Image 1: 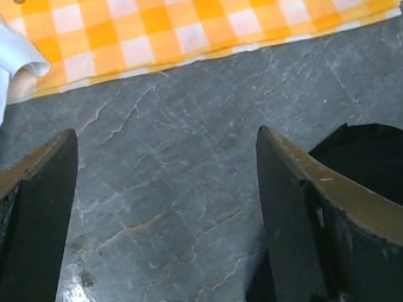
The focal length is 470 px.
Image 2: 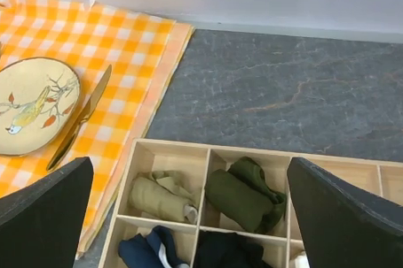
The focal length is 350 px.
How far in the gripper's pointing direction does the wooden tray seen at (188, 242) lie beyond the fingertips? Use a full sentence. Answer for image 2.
Depth-wise, along the approach, the wooden tray seen at (188, 242) lies in front of the fingers by 0.082 metres.
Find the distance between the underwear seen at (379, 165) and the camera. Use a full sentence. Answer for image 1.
The distance from the camera to the underwear seen at (379, 165) is 0.370 metres.
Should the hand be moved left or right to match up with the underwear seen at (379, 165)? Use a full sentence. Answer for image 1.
In the photo, the underwear seen at (379, 165) is found to the right of the gripper.
